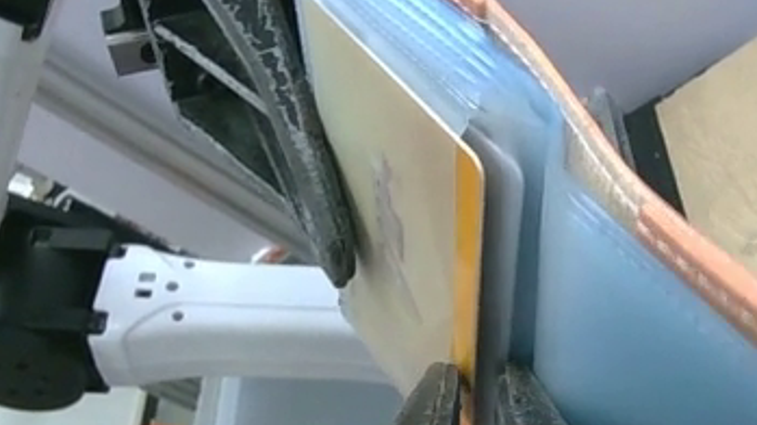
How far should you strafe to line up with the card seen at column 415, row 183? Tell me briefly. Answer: Something like 0.9 cm left.
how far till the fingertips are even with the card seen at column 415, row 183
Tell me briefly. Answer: 1.3 cm along the approach axis.
